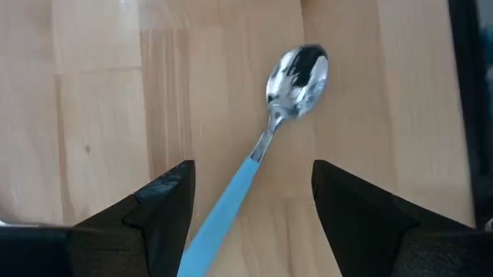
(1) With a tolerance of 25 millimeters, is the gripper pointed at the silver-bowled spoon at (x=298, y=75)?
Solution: No
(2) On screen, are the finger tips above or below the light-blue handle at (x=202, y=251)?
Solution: Above
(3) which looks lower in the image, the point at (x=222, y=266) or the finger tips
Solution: The point at (x=222, y=266)
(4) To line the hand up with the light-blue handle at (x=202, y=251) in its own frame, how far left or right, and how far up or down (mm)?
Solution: 23 millimeters left, then 53 millimeters down
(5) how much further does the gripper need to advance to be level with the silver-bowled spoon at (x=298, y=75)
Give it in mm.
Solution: 48 millimeters
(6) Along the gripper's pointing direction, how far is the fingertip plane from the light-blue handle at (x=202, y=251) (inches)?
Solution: 0.5 inches
